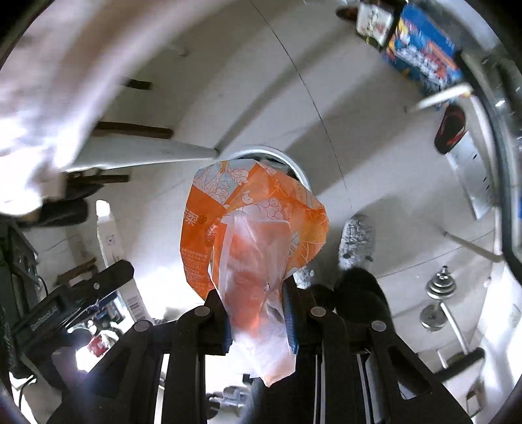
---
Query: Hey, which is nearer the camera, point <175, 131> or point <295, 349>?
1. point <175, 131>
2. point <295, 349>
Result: 2
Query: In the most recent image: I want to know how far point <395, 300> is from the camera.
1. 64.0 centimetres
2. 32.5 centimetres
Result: 1
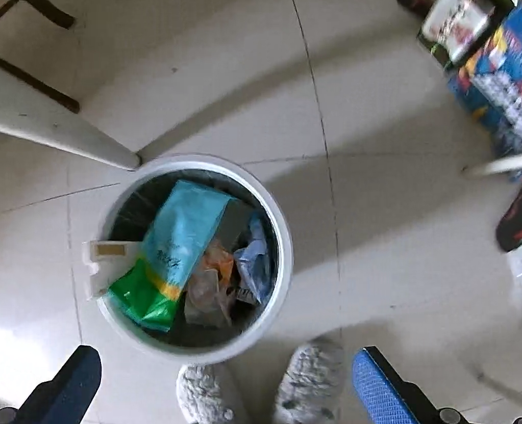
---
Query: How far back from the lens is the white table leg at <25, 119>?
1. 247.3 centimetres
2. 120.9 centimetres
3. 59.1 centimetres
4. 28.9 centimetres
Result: 4
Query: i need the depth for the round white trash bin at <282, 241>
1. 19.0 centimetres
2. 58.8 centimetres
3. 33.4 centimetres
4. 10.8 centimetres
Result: 3
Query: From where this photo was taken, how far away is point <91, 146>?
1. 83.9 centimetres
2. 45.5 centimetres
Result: 2
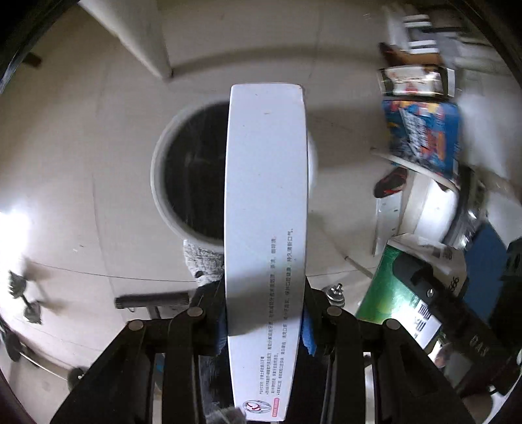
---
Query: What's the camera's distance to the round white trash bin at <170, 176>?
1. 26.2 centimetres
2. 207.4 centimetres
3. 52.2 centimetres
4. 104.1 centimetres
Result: 1
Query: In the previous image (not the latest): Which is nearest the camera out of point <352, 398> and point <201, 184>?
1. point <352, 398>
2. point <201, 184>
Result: 2
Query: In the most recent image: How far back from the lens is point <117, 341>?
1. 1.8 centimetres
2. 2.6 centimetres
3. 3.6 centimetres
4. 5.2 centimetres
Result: 4
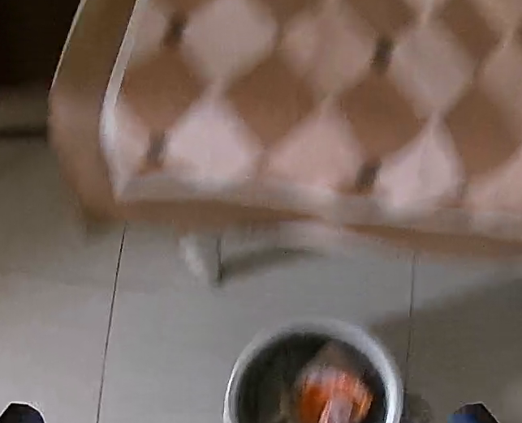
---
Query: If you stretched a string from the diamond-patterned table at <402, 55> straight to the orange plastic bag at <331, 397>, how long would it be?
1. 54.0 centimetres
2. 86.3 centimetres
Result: 1
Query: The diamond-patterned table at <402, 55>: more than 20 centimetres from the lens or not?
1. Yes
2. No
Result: 1
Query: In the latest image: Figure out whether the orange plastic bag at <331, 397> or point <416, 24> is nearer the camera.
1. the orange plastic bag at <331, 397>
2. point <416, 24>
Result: 2
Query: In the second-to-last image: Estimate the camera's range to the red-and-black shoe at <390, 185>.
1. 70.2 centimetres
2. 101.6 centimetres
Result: 1
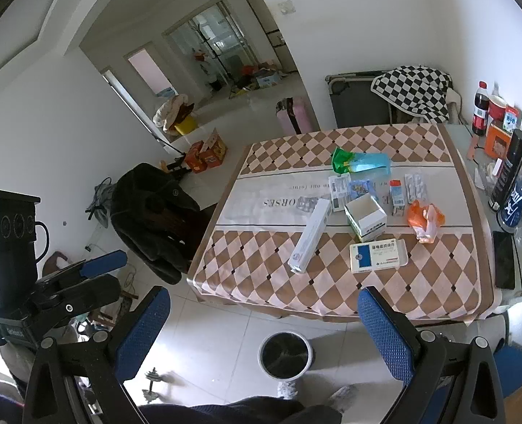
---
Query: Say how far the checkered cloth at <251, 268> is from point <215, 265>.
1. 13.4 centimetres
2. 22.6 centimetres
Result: 1
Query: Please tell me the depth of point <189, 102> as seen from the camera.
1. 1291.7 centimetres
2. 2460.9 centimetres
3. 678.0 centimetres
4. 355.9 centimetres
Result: 4
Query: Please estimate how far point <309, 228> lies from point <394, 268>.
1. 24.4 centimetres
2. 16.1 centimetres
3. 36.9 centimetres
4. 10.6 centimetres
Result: 1
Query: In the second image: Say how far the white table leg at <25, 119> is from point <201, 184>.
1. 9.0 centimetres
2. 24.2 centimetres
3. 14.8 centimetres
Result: 2
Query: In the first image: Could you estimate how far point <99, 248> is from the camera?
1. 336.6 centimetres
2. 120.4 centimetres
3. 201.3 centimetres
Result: 2
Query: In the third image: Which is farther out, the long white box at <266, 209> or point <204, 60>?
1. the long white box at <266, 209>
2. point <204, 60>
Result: 2
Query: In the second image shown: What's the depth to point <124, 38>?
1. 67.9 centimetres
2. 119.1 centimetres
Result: 1
